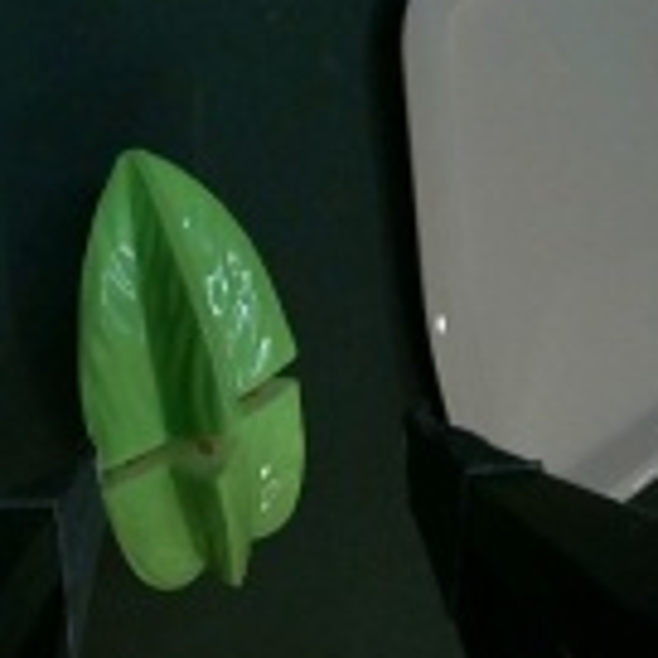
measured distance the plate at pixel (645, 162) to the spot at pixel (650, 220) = 0.015 m
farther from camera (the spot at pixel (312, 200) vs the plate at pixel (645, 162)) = The plate at pixel (645, 162)
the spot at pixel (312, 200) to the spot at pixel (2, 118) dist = 0.077 m
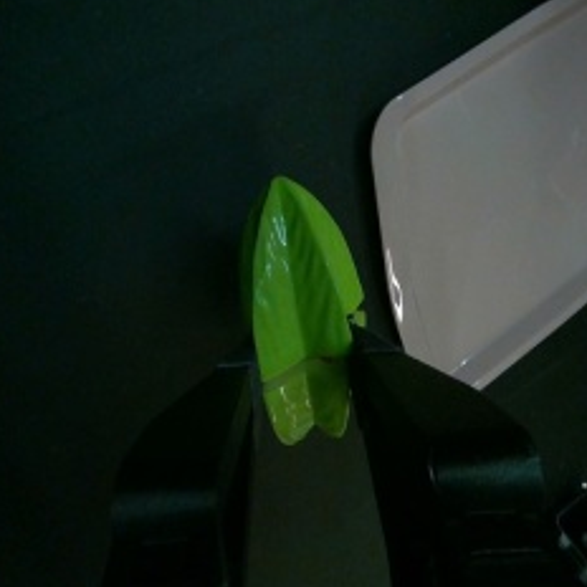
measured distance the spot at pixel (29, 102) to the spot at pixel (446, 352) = 0.223 m
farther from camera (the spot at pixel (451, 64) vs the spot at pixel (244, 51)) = The spot at pixel (451, 64)
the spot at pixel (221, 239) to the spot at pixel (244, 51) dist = 0.058 m
